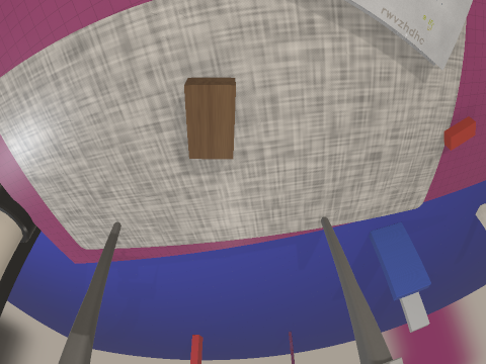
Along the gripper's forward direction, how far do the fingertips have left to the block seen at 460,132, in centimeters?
approximately 7.5 centimeters
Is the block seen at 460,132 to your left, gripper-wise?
no
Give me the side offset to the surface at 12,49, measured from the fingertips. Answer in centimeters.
left 18.4 centimeters
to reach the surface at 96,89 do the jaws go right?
no
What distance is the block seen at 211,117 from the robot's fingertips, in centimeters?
approximately 8.1 centimeters
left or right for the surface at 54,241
left
